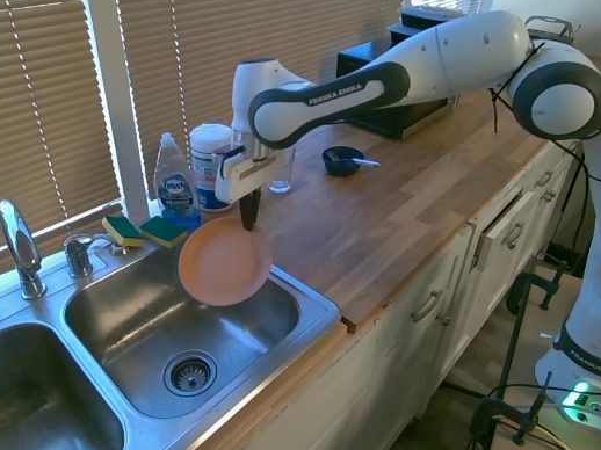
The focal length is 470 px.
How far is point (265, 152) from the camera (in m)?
0.886
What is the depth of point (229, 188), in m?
0.856
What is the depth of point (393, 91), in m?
0.688
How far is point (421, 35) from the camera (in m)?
0.706
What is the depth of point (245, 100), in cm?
84.1
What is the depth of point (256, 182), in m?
0.935
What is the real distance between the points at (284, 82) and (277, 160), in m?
0.206
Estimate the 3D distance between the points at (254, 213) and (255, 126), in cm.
26.7
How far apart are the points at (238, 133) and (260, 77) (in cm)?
11.6
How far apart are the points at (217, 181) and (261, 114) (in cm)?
17.9
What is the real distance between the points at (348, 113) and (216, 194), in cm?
29.8
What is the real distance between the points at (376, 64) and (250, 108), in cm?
24.1
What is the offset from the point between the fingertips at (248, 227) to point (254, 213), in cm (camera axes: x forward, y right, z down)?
-1.6, 1.2, -3.1
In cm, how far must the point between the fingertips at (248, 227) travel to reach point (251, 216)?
3.8
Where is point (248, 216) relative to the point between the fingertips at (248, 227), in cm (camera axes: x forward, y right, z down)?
-3.0, 0.0, -2.7
